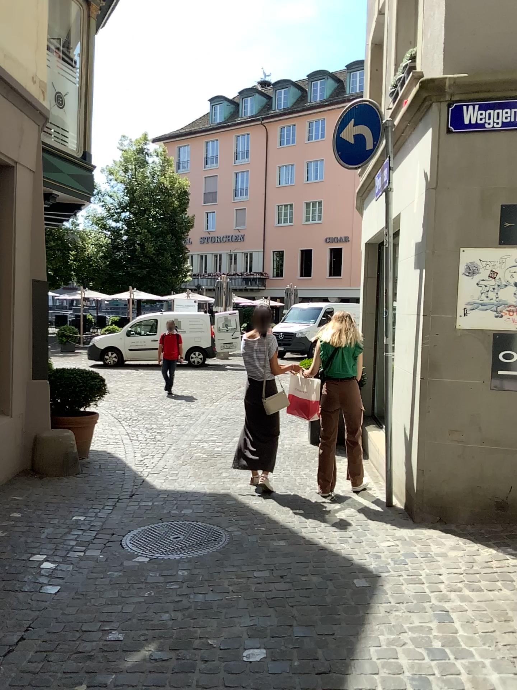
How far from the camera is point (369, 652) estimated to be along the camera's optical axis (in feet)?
8.04

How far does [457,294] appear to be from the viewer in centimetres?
411

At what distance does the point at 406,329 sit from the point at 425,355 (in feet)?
0.85

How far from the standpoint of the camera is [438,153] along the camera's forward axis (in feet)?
13.3

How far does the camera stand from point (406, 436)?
435cm

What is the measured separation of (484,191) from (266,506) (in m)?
2.89

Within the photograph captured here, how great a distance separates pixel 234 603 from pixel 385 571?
91 cm

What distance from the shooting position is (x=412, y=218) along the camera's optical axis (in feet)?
14.0

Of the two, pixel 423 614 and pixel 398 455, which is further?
pixel 398 455

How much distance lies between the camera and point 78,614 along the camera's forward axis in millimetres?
2818

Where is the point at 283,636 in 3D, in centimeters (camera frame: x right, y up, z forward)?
(11, -133, 260)

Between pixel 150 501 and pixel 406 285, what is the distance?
2690 mm

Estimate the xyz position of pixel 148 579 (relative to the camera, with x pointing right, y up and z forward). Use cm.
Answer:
(-63, -133, 322)

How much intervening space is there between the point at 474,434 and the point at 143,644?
2680mm

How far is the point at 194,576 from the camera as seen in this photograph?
326 cm

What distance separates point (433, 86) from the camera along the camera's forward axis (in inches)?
162

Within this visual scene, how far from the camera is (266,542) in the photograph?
12.5 feet

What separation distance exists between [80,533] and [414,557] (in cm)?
221

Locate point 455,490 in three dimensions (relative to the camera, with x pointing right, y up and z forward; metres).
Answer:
(1.42, -1.07, 4.16)
